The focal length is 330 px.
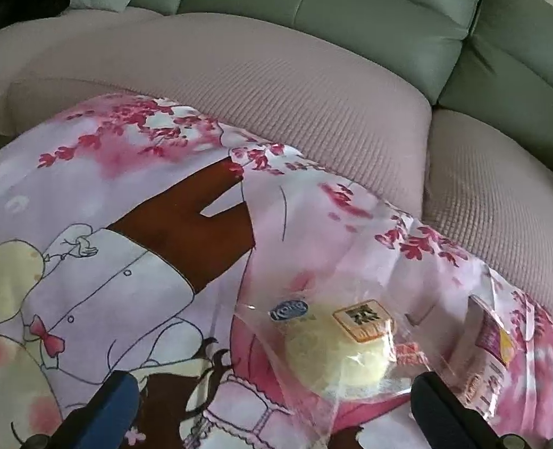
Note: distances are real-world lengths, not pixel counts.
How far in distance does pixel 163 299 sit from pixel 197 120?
20.8cm

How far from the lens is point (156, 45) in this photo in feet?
1.643

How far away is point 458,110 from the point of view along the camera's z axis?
0.706 metres

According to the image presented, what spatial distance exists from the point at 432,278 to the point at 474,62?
29.06 inches

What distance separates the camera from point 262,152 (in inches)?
11.52

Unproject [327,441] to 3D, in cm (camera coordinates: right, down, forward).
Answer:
(2.8, 11.3, 14.4)

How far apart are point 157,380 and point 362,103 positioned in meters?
0.480

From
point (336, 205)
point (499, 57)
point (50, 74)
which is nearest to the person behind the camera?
point (336, 205)

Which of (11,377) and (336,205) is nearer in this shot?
(11,377)

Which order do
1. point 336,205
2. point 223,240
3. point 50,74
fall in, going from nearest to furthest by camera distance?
1. point 223,240
2. point 336,205
3. point 50,74

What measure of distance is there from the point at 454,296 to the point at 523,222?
25.4 cm

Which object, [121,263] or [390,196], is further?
[390,196]

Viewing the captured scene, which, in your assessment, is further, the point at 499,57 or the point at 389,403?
the point at 499,57

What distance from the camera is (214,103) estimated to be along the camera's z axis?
1.232 feet

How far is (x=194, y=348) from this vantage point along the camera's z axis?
15.8cm

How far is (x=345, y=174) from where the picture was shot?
1.115 feet

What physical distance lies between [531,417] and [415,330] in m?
0.139

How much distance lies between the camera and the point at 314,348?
140mm

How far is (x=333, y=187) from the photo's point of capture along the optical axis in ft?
0.936

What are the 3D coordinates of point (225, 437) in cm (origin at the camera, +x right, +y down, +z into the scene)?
(-2.6, 10.3, 13.4)

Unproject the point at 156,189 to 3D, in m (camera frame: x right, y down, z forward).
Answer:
(-0.088, -0.028, 0.230)

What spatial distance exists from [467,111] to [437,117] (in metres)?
0.100

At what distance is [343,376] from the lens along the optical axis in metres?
0.135
